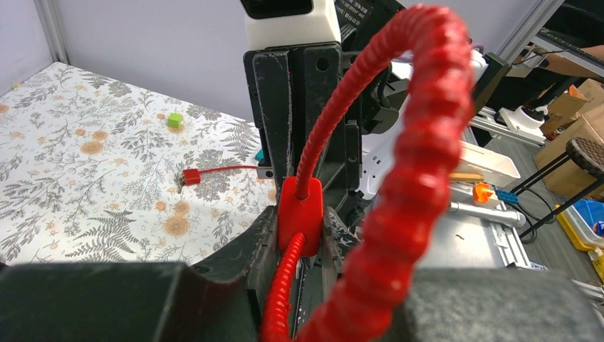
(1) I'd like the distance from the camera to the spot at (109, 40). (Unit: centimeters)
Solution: The camera is 77.1 centimeters from the spot at (109, 40).
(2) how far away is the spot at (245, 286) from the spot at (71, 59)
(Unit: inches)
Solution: ~40.4 inches
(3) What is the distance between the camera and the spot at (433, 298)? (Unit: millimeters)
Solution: 32 millimeters from the camera.
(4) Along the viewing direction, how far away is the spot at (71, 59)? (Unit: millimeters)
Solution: It's 817 millimeters away.
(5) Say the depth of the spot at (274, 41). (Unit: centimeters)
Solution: Close to 19.1 centimeters.
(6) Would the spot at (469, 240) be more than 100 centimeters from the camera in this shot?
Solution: nope
